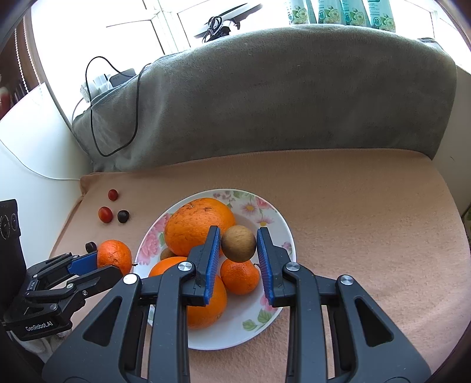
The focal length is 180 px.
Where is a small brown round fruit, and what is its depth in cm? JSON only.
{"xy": [238, 241], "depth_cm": 11.2}
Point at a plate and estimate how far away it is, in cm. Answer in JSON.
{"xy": [249, 314], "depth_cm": 12.5}
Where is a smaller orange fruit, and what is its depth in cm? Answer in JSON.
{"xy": [113, 252], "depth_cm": 12.3}
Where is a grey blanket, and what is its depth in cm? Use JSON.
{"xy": [301, 87], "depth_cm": 18.3}
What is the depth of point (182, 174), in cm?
31.6
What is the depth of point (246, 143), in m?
0.27
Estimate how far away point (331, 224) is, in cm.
17.7
